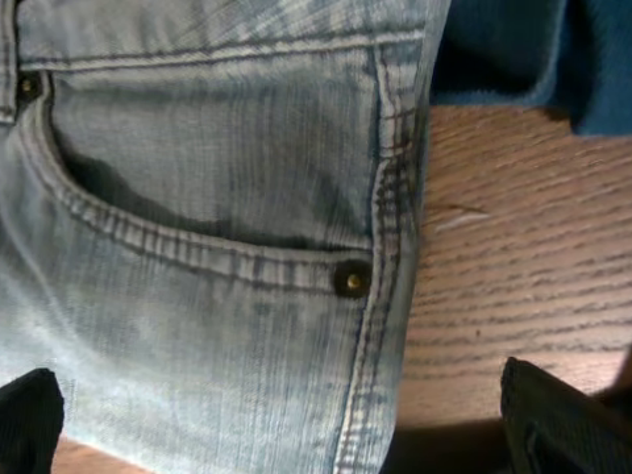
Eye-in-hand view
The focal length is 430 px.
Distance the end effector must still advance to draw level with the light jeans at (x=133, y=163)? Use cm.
6.7 cm along the approach axis.
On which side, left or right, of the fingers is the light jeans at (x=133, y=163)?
I'm going with left.
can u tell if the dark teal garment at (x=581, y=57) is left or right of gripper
right
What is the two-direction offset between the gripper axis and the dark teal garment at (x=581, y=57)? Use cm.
Shift 7.9 cm right and 6.8 cm up.
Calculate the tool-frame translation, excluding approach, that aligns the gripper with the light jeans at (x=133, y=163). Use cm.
It's 4.3 cm left and 3.4 cm up.
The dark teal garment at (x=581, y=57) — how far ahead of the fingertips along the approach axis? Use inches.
1.7 in in the pointing direction.
